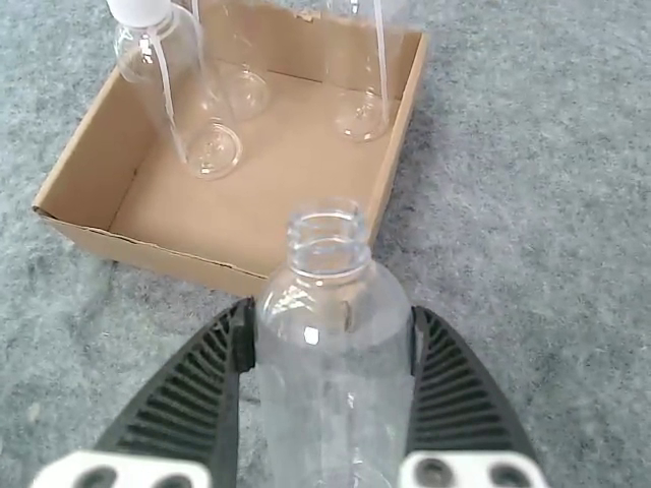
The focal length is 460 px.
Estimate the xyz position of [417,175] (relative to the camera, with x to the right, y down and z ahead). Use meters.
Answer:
(0.050, -0.042, 0.276)

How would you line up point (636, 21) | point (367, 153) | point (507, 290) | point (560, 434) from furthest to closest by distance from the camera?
1. point (636, 21)
2. point (367, 153)
3. point (507, 290)
4. point (560, 434)

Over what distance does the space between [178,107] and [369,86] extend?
0.387ft

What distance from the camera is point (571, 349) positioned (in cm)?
22.7

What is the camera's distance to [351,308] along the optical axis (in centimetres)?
12.6

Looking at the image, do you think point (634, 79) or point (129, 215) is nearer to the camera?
point (129, 215)

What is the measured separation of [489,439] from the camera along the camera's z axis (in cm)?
8.5

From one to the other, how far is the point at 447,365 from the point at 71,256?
22.9 centimetres

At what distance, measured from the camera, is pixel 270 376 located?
13.3 centimetres

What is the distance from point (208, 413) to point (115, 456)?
0.061ft

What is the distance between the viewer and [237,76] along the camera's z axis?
0.998ft

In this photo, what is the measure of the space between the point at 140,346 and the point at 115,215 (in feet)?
0.263

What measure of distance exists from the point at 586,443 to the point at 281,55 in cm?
27.0

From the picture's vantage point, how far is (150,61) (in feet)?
0.666

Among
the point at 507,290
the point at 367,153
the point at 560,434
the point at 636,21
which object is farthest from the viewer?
the point at 636,21

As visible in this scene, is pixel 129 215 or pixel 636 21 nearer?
pixel 129 215

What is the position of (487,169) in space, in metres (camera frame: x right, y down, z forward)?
(0.092, -0.046, 0.276)

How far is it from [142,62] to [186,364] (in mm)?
154

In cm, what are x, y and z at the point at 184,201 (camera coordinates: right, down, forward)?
(-8.8, -2.5, 26.9)

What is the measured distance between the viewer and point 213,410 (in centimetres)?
9.2

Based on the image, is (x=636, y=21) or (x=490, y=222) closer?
(x=490, y=222)

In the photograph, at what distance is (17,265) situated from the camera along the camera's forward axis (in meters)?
0.255

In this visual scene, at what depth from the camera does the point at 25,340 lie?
236 millimetres
